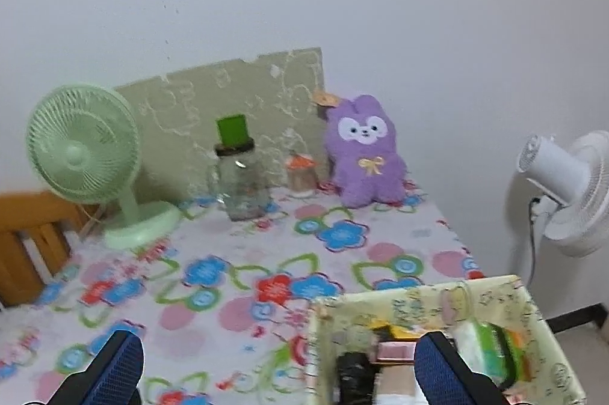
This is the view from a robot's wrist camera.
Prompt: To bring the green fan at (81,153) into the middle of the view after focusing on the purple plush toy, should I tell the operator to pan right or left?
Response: left

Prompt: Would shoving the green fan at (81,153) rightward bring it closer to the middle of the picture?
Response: yes

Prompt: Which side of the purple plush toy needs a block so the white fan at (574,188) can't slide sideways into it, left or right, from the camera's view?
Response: right

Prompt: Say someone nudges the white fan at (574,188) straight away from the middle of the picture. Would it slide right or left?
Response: right

